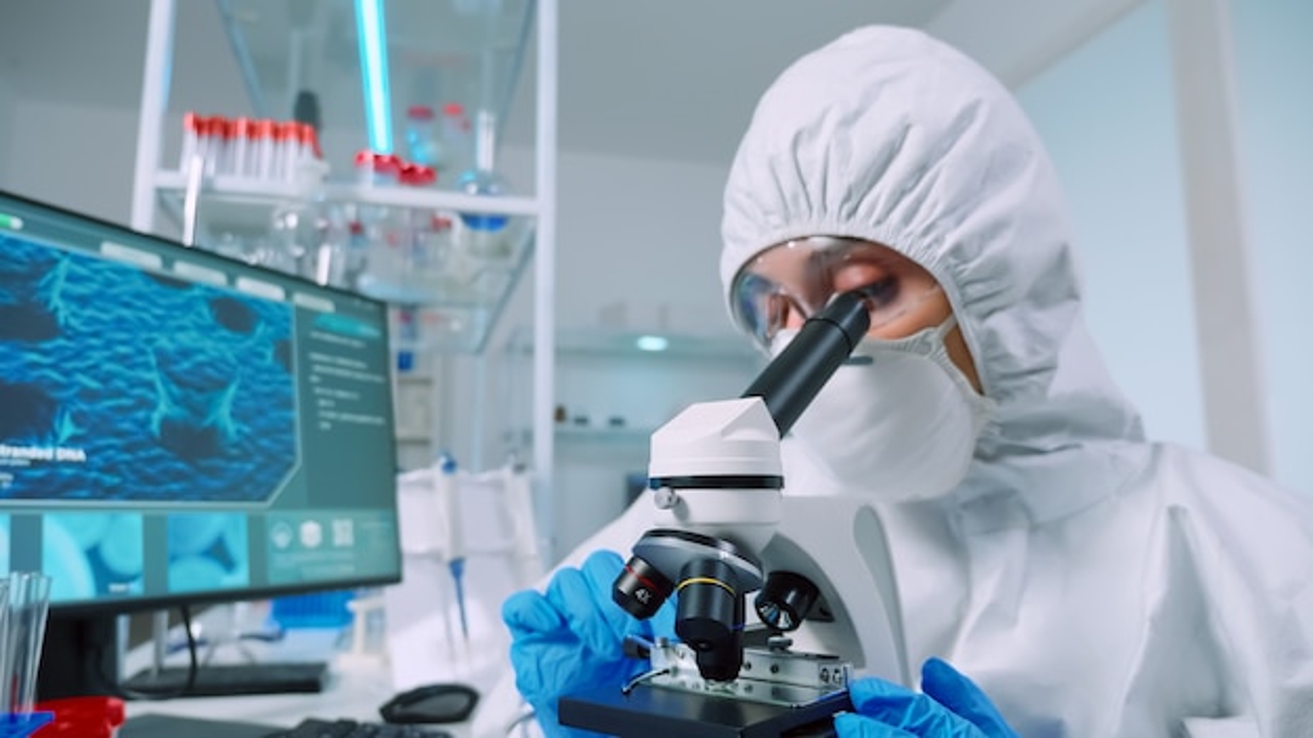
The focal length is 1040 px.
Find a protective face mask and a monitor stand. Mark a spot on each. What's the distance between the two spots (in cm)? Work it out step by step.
Protective face mask: pixel (894, 418), depth ≈ 73.8 cm
Monitor stand: pixel (99, 667), depth ≈ 74.2 cm
Difference across the image ≈ 59.5 cm
Depth difference = 74.2 − 73.8 = 0.4 cm
Distance = √(difference across the image² + depth difference²) = √(59.5² + 0.4²) = 59.5 cm
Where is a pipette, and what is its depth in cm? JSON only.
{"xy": [454, 533], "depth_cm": 99.0}
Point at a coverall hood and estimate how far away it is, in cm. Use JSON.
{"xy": [938, 212], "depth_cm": 70.7}
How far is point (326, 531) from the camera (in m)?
0.813
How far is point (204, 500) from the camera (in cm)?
73.0
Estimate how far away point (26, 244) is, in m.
0.663
